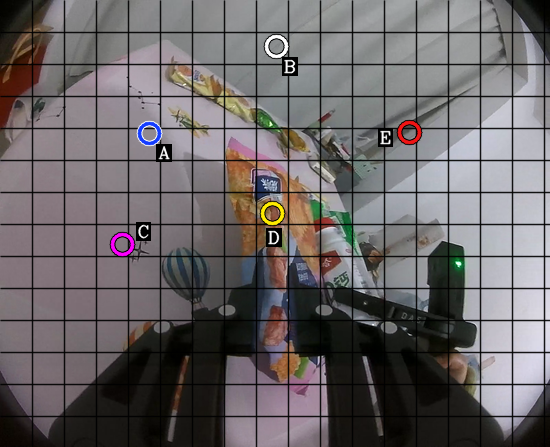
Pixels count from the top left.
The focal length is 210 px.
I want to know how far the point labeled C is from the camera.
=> 12.3 cm.
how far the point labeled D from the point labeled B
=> 97.1 cm.
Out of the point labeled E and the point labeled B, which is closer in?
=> The point labeled B.
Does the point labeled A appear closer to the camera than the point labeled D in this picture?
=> No.
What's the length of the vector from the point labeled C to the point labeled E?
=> 179.4 cm.
